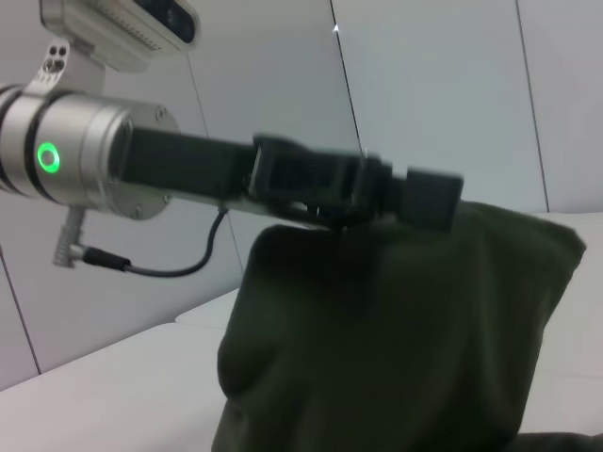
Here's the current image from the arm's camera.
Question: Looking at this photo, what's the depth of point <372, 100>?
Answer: Around 124.0 centimeters

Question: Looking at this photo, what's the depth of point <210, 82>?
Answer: Around 104.1 centimeters

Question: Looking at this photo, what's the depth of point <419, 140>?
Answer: Around 118.5 centimeters

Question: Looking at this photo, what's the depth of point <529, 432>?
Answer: Around 39.0 centimeters

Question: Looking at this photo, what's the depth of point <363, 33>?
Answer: Around 121.3 centimeters

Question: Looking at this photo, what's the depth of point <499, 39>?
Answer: Around 101.5 centimeters

